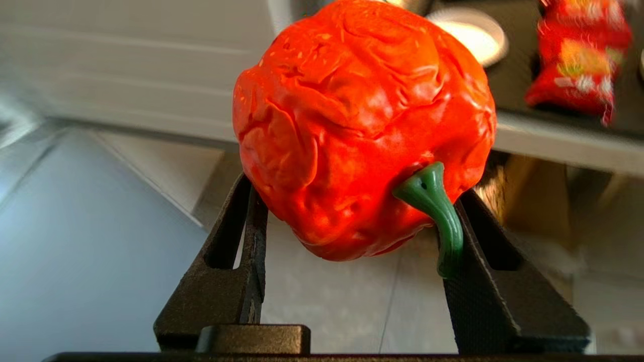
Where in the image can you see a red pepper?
[362,126]

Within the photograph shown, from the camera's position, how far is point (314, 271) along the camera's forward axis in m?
1.137

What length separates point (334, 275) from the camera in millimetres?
1126

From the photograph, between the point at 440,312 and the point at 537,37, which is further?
the point at 440,312

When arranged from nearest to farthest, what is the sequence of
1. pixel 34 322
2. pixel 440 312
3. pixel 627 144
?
pixel 627 144, pixel 34 322, pixel 440 312

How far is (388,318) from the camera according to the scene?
1063 millimetres

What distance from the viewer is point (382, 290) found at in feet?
3.590

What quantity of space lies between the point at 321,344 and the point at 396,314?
0.261 meters

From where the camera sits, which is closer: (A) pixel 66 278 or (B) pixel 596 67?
(B) pixel 596 67

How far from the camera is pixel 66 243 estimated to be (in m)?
0.654

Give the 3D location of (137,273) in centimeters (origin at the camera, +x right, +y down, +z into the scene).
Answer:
(-49.6, 24.6, 86.1)

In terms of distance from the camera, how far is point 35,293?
0.617m

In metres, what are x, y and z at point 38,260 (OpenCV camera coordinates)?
(-0.538, 0.149, 0.609)

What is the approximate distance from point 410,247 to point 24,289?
1.025 m

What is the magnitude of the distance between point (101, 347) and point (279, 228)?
0.622 m

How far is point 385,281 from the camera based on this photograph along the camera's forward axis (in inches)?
43.58

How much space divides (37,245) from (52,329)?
0.198 meters

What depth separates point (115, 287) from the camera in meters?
0.799
